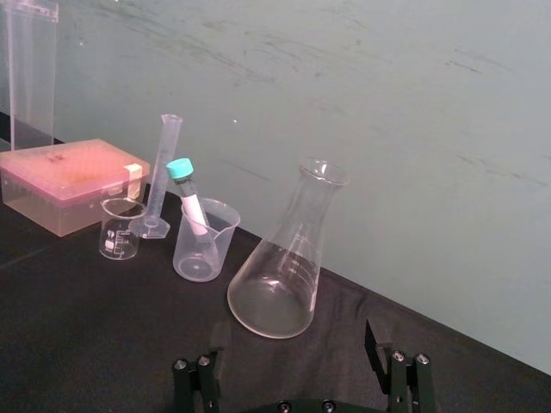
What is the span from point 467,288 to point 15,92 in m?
0.721

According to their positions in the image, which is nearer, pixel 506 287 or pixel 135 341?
pixel 135 341

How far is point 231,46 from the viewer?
2.064ft

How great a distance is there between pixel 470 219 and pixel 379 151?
0.642ft

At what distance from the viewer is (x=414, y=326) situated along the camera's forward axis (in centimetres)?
38.0

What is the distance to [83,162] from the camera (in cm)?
35.2

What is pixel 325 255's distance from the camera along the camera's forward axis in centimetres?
69.9

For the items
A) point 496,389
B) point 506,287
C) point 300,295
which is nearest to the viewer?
point 300,295

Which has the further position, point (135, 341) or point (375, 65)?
point (375, 65)

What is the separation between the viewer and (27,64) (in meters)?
0.335

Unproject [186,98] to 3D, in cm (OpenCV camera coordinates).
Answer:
(-19.0, -23.4, 69.6)

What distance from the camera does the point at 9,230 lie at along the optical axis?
31.1 centimetres

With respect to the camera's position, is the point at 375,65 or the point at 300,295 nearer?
the point at 300,295

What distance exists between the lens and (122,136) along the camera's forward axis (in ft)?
2.564

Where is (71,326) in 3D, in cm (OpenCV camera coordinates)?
(-15.4, 8.5, 24.9)

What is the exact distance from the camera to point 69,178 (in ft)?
1.046

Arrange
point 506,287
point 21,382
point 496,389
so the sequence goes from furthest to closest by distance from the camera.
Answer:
1. point 506,287
2. point 496,389
3. point 21,382

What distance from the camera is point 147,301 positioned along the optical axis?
0.292 meters

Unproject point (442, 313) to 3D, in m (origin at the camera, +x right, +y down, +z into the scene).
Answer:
(0.317, 0.197, 0.650)

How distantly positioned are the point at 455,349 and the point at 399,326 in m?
0.065

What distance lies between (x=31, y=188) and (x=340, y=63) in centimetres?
48.5

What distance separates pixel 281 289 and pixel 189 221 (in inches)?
4.13

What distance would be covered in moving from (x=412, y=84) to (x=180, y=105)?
45.2 centimetres
